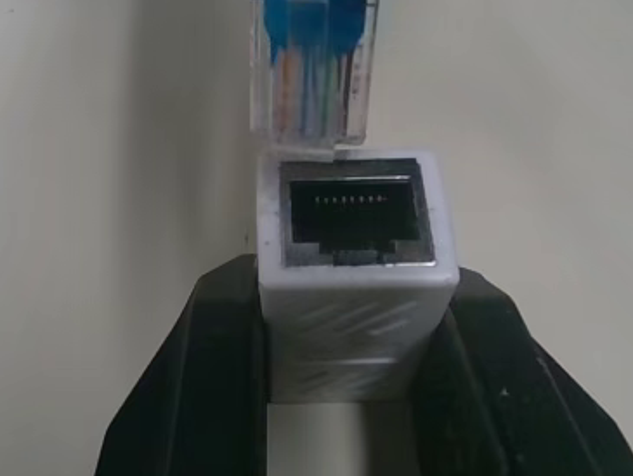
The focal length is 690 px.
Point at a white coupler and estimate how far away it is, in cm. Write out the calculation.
Pixel: (351, 251)
Edges: (259, 278), (456, 271)
Size in pixels = √((456 - 259)² + (278 - 271)²) = 197 px
Real size ≈ 2.1 cm
Distance = focal length · real size / size in pixels = 690 · 2.1 / 197 = 7.4 cm
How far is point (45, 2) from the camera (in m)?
0.145
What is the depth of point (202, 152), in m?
0.120
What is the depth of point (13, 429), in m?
0.090
